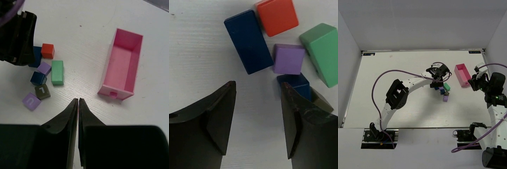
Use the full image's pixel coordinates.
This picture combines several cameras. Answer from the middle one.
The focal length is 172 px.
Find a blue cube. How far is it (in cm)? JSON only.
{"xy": [295, 83], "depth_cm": 17.9}
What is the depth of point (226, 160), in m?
0.244
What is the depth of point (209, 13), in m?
0.165
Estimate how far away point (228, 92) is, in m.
0.121
